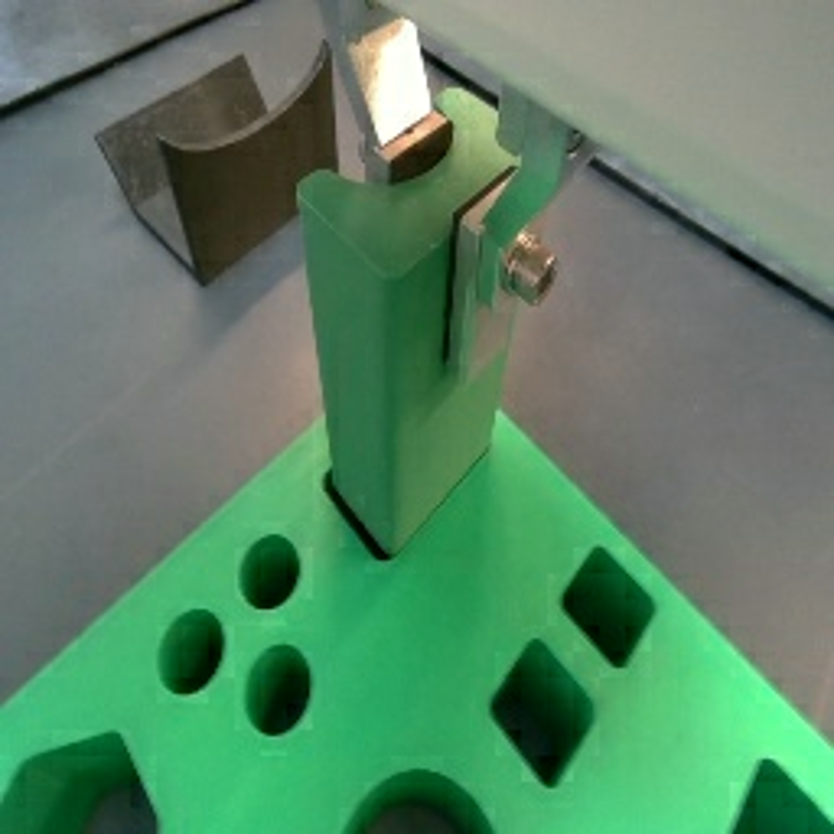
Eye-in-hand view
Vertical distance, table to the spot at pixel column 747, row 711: 5 cm
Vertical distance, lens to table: 22 cm
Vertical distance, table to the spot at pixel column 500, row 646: 5 cm
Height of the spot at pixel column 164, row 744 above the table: 5 cm
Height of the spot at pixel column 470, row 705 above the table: 5 cm
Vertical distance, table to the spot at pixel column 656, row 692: 5 cm
